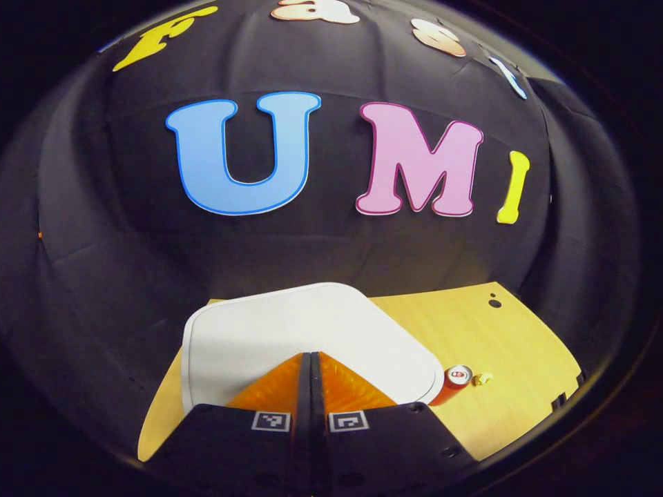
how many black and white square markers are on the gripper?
two markers
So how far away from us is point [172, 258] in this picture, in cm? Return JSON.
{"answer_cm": 50.5}
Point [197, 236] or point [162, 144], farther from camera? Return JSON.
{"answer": "point [197, 236]"}
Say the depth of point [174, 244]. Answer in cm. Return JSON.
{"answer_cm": 48.2}
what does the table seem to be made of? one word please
wood
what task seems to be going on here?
the gripper seems to be getting ready to pick up or move something on the table, maybe the can.
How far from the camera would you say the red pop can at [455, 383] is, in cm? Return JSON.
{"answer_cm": 27.8}
